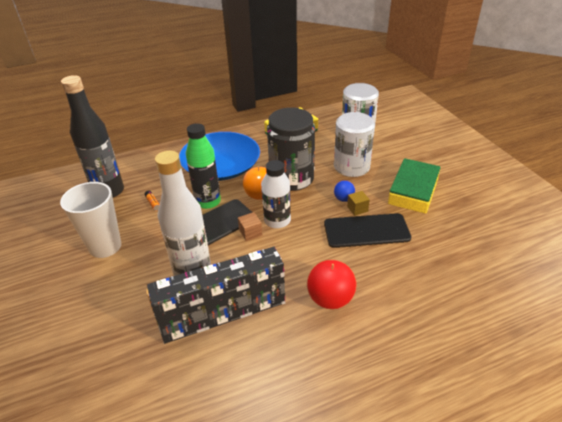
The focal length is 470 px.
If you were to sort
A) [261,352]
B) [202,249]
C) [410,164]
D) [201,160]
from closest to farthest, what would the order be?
[261,352], [202,249], [201,160], [410,164]

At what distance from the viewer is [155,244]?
0.82 meters

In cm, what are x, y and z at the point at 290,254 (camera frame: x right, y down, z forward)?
(1.6, 7.3, 78.9)

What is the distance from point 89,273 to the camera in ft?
2.53

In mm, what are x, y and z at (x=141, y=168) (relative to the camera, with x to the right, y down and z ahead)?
(-288, -87, 984)

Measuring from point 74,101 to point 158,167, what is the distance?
29.4 cm

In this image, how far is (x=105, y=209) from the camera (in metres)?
0.74

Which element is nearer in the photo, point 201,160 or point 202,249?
point 202,249

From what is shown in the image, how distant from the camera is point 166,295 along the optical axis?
0.62 meters

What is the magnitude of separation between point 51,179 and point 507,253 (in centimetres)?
87.0

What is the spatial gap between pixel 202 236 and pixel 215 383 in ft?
0.66

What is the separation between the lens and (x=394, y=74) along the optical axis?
268.3cm

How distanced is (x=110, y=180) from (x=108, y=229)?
16.0cm

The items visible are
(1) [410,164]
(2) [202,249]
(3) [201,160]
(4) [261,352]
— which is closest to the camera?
(4) [261,352]

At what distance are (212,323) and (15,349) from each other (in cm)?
27.2

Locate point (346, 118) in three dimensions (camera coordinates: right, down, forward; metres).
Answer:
(0.126, -0.178, 0.902)

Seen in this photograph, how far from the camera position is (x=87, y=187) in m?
0.77

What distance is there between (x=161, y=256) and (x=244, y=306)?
195 mm

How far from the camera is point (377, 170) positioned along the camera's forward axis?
958 millimetres

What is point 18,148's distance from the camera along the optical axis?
7.206ft

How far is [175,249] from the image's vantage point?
2.224 feet
